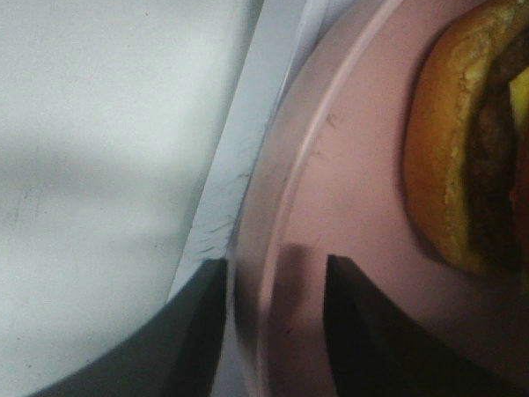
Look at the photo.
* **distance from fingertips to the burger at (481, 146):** 8.2 centimetres
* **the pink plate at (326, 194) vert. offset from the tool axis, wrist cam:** 1.4 centimetres up
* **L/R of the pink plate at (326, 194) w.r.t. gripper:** right
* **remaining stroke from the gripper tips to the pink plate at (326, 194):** 3.3 centimetres
